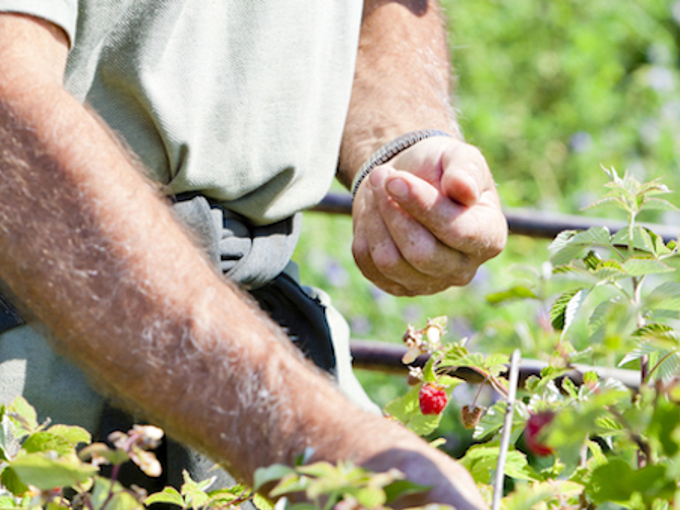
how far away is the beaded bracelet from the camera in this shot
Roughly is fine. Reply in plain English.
That's 109 centimetres.
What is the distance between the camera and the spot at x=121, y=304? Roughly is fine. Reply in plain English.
Somewhere near 80 centimetres.
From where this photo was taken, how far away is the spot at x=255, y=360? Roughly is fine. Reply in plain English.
Approximately 79 centimetres.
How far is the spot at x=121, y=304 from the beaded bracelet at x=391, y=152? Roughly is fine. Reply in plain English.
Roughly 34 centimetres in a straight line.
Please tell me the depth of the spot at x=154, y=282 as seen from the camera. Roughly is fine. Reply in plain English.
80 centimetres from the camera.
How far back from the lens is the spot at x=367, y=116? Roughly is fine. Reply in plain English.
Depth: 115 centimetres.
